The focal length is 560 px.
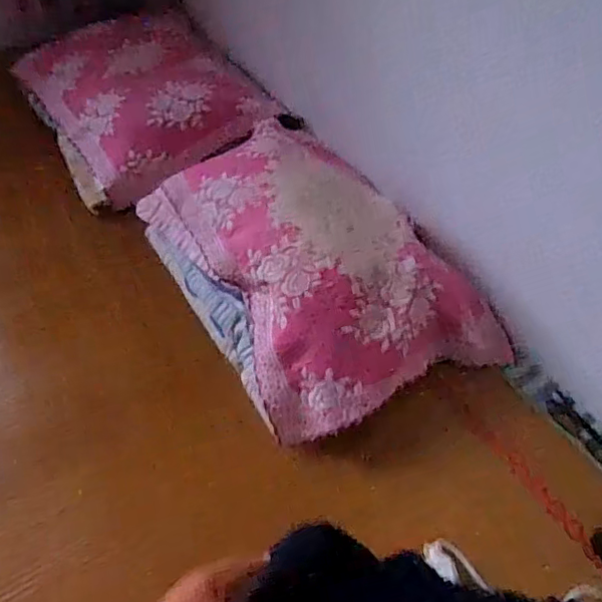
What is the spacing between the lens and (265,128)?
106.7 centimetres

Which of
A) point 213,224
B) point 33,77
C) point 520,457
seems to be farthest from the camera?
point 33,77

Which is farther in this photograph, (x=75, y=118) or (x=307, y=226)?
(x=75, y=118)

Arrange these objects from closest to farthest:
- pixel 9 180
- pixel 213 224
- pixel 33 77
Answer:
pixel 213 224
pixel 9 180
pixel 33 77

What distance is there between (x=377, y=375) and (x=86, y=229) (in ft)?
2.344

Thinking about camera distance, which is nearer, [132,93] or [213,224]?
[213,224]

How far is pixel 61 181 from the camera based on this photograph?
1.168 m

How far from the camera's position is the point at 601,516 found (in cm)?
74.5

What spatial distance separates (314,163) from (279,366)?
0.370 m

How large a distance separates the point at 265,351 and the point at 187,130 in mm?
545

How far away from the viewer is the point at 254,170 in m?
0.923

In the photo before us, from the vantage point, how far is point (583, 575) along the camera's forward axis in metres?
0.690

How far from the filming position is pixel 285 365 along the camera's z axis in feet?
2.547

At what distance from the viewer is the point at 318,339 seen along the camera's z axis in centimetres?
77.0

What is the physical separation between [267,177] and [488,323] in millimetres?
415

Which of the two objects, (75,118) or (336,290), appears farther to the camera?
(75,118)

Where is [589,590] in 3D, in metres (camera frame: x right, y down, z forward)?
(0.348, 0.349, 0.681)

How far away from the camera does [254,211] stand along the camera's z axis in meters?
0.874

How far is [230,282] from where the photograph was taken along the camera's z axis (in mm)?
856

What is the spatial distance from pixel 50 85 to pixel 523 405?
116.2cm

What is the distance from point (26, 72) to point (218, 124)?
1.717ft

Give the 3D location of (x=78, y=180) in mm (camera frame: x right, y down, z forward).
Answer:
(-445, -242, 1132)

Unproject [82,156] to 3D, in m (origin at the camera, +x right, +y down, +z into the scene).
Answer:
(-0.429, -0.285, 1.110)
